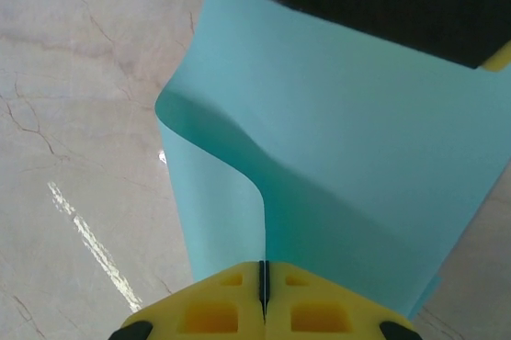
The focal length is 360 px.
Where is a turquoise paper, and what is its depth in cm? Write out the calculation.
Pixel: (333, 150)
Opposite edges: (159, 121), (499, 175)
Size in the image = sqrt((499 - 159)^2 + (175 - 121)^2) = 344 px
Real size ≈ 9.9 cm
Depth = focal length * real size / size in the image = 360 * 9.9 / 344 = 10.4 cm
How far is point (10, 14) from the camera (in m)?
0.149
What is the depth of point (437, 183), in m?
0.091
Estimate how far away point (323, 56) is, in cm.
10.2
